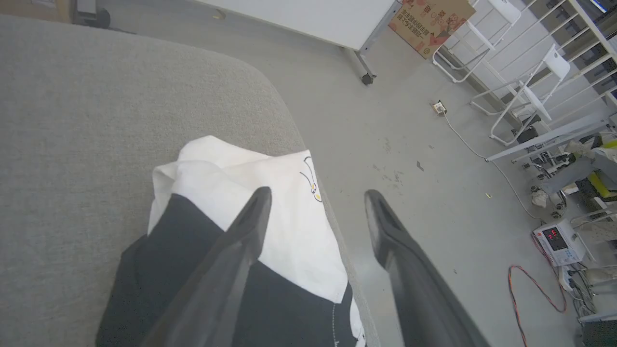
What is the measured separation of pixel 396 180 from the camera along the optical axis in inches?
41.93

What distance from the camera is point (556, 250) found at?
1496 millimetres

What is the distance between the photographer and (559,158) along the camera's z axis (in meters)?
2.037

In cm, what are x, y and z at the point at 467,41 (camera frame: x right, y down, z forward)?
(156.9, -129.5, 226.3)

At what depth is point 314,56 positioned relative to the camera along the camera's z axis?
117.2 cm

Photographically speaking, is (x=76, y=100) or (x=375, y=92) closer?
(x=76, y=100)

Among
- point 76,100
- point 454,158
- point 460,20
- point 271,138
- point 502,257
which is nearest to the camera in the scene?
point 76,100

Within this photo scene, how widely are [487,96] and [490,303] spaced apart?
2.242m

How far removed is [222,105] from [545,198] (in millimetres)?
2556

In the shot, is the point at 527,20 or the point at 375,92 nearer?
the point at 375,92

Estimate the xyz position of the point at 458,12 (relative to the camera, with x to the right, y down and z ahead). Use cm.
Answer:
(116.5, -124.4, 177.2)

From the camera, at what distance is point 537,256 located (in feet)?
4.720

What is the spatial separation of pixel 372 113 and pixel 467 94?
1.606 metres

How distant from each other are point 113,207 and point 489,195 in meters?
1.802

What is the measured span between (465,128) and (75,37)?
2.095 meters

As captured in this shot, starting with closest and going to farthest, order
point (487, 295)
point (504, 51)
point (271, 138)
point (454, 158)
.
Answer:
point (271, 138) → point (487, 295) → point (454, 158) → point (504, 51)

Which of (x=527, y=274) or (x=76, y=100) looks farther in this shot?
(x=527, y=274)

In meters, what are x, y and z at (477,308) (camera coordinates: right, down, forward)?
(0.708, 0.565, 0.963)

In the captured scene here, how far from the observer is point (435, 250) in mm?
982

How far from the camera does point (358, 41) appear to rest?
1.209 m

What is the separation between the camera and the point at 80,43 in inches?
8.69

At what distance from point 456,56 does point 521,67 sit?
62.4cm

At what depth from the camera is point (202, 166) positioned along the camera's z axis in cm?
17.5
